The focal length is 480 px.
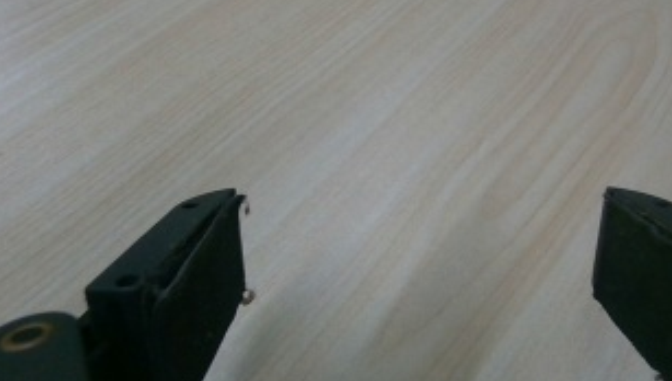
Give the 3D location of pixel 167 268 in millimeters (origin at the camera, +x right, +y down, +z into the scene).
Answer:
(-24, 11, 71)

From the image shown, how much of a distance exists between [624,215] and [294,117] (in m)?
0.102

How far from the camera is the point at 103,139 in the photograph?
14.8cm

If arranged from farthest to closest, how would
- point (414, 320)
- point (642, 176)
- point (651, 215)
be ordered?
point (642, 176), point (414, 320), point (651, 215)

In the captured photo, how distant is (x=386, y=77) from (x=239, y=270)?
0.094 meters

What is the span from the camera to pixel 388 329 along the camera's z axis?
0.399 feet

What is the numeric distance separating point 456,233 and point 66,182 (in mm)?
111

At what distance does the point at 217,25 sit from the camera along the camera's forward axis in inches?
6.78

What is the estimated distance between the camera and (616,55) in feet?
0.563

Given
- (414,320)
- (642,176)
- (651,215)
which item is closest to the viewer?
(651,215)

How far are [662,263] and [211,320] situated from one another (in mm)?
74

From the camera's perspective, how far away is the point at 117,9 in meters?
0.174

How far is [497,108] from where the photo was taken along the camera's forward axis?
158 millimetres

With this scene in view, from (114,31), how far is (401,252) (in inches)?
4.87

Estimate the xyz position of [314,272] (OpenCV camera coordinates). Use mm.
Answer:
(-5, 22, 129)

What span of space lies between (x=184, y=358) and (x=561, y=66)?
159mm

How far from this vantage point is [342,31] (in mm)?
173

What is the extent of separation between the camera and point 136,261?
0.071 meters

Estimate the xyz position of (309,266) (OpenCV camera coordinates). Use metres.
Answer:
(-0.007, 0.020, 0.130)

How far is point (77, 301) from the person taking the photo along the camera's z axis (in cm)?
12.4

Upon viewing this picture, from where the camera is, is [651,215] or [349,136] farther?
[349,136]

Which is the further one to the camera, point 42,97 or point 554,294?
point 42,97
